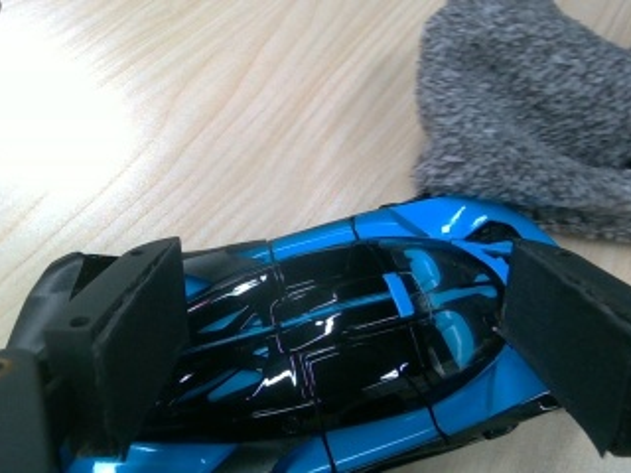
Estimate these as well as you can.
Estimate how far from the lens the car at pixel 436,217 is. [mm]
121 millimeters
Estimate how far from the lens the spot at pixel 505,66 is. [mm]
142 millimeters
Estimate how far from the lens the spot at pixel 596,103 is. [mm]
137 millimeters
Estimate how far from the lens the spot at pixel 93,95 is. [mm]
188 millimeters
Estimate how far from the lens the spot at pixel 452,69 is. [mm]
144 millimeters
Estimate how far from the lens the spot at pixel 275,312 is. [mm]
92 millimeters
quick check: the spot at pixel 73,81 or the spot at pixel 56,239 closer to cam?
the spot at pixel 56,239
Say how far the car at pixel 436,217 is from the spot at pixel 93,95. [mm]
160 millimeters
